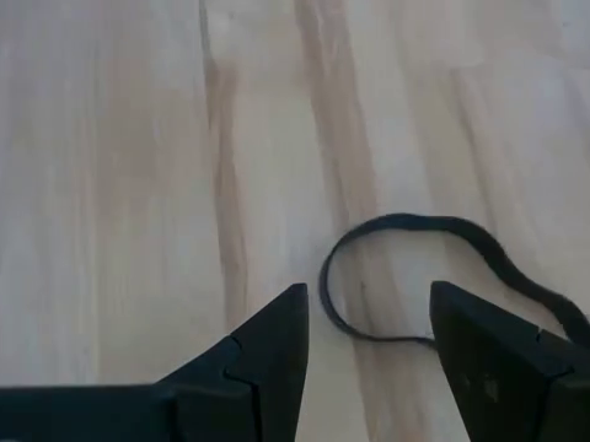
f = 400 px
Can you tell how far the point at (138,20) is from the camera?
192 mm
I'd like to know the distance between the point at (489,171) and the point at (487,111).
33 mm
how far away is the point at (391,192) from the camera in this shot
174 mm
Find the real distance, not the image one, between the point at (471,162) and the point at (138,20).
169 mm
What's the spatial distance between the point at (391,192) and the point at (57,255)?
137 mm
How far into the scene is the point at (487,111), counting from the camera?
188 mm
